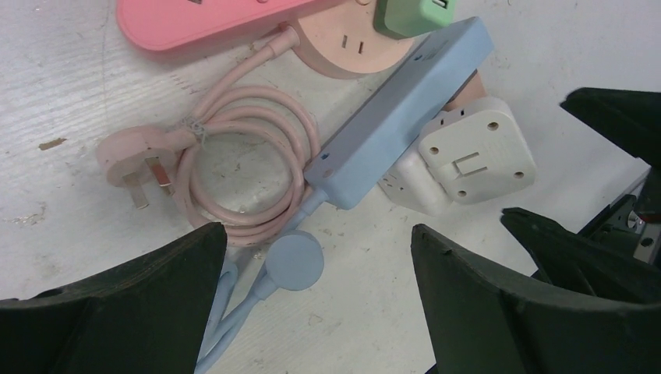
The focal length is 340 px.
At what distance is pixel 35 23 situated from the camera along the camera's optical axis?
0.551ft

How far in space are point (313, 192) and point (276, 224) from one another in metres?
0.04

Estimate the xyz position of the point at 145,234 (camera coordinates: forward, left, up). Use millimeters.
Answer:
(209, 114, -27)

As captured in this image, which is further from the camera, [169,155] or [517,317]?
[169,155]

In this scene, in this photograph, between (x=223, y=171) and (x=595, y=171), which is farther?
(x=595, y=171)

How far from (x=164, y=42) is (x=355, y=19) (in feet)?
0.39

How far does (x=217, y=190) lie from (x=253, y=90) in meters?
0.07

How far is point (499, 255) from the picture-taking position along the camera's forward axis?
38.1 cm

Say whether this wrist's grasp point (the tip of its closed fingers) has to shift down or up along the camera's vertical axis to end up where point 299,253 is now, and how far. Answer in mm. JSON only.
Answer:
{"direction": "down", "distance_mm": 21}

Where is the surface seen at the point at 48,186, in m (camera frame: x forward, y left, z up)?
(0.182, 0.153, 0.003)

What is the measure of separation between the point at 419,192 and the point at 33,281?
239 mm

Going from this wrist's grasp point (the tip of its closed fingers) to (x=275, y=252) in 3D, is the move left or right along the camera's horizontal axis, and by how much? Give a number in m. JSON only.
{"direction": "left", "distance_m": 0.027}

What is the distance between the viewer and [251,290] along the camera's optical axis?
21.5cm

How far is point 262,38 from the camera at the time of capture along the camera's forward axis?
21.6 centimetres

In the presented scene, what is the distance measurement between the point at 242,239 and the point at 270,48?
12.5 cm

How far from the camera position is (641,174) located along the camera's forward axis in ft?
1.70

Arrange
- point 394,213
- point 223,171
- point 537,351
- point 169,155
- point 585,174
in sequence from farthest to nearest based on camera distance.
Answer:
point 585,174 → point 394,213 → point 223,171 → point 169,155 → point 537,351

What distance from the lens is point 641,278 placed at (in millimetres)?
152

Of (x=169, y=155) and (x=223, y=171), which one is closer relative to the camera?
(x=169, y=155)

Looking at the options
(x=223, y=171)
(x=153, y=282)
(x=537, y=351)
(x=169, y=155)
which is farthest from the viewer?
(x=223, y=171)

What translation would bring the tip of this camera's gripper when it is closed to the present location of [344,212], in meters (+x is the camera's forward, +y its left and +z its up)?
(0.125, -0.018, 0.000)

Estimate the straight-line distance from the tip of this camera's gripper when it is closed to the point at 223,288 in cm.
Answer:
9.9

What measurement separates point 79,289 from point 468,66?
0.26m

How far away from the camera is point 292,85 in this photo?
0.772 ft

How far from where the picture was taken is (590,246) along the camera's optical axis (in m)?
0.16

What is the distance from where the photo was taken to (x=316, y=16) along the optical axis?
0.20 meters

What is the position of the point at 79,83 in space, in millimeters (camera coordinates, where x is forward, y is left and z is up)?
(180, 135, 58)
